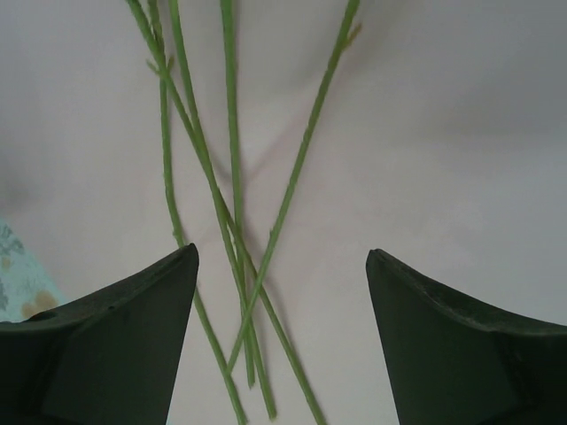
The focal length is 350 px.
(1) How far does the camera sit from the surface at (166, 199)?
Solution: 27.5 cm, roughly.
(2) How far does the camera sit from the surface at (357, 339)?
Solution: 23.9 cm, roughly.
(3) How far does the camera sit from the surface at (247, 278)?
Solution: 26.2 cm, roughly.
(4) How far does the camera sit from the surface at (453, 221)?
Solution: 19.4 cm, roughly.
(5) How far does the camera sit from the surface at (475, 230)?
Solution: 19.1 cm, roughly.
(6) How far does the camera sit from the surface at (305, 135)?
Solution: 21.4 cm, roughly.
